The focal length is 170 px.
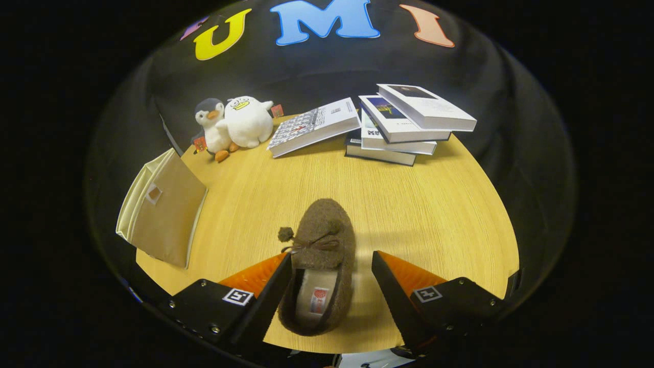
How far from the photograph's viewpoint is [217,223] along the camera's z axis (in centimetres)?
31.7

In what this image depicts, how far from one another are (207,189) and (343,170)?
381 mm

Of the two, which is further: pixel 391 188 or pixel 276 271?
pixel 391 188

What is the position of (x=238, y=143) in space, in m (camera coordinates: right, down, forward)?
(-0.289, -0.167, 0.448)

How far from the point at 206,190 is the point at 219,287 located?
16.72 inches

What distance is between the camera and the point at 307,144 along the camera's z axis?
0.388m

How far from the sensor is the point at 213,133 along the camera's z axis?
1.310 ft

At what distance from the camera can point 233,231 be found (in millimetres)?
299

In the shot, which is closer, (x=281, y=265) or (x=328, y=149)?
(x=281, y=265)

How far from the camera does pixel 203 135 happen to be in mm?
400

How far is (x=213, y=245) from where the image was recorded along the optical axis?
0.280 metres

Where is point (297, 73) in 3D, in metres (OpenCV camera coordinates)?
(-0.122, -0.472, 0.444)

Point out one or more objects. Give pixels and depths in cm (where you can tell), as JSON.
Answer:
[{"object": "wooden table", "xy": [419, 214], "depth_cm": 27.1}, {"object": "beige storage box", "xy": [163, 209]}, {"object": "shoe", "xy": [322, 266], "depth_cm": 17.1}]

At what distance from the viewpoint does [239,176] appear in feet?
1.318

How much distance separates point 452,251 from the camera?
21.6 centimetres

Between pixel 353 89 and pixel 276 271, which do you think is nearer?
pixel 276 271

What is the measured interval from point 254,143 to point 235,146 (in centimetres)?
7.5

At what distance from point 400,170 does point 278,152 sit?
0.971ft
